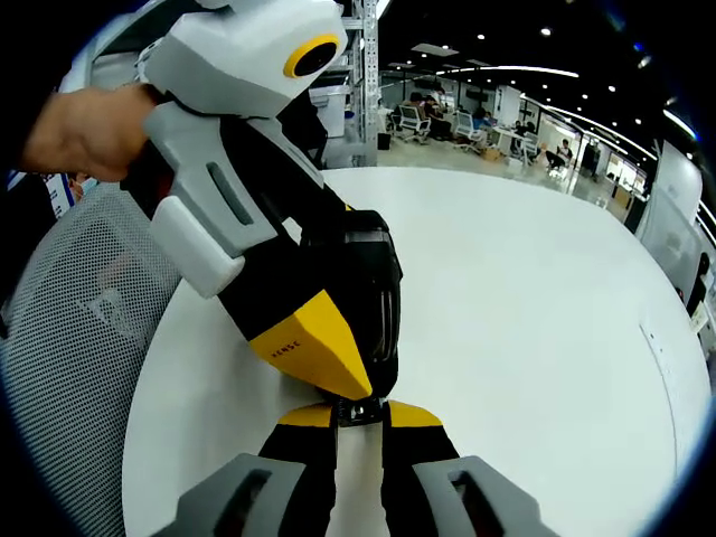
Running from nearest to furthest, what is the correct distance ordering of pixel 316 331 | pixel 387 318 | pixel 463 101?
pixel 316 331 → pixel 387 318 → pixel 463 101

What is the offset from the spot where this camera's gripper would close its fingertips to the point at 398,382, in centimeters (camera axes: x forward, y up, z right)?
(1.6, 0.0, 2.0)

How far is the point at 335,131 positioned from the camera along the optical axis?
90.3cm

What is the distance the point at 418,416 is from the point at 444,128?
5.064 meters

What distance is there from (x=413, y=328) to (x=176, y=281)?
0.861 ft

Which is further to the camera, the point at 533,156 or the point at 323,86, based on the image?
the point at 533,156

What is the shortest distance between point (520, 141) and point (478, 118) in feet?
3.206

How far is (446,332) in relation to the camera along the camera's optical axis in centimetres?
16.6

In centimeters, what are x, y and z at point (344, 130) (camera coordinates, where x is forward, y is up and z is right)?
(101.0, 78.3, -8.4)

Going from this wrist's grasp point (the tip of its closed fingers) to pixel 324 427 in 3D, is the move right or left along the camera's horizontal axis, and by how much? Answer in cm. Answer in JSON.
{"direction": "left", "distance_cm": 1.7}

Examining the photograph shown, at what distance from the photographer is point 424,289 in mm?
199

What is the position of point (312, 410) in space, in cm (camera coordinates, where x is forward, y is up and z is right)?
(9.0, -5.4, -2.1)

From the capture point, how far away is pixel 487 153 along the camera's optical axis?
3352 mm

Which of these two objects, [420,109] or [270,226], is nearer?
[270,226]

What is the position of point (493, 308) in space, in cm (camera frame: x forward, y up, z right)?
(18.2, -2.0, 11.5)

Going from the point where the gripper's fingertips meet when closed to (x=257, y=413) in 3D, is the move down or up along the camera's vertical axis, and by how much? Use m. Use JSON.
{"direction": "down", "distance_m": 0.019}

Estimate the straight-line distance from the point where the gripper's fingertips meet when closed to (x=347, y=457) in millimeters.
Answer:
40

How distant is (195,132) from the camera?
0.054 metres

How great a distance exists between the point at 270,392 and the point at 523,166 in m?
5.016

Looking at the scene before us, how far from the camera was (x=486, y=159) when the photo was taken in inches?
133.41

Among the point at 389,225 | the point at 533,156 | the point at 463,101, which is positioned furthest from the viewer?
the point at 463,101

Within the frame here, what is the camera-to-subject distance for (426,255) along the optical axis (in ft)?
0.760

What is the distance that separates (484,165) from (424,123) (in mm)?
1559

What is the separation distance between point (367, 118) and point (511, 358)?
90.0 cm

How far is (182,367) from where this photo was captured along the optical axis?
140 millimetres

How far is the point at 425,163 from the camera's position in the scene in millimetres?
2895

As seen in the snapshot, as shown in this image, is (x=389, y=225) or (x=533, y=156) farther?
(x=533, y=156)
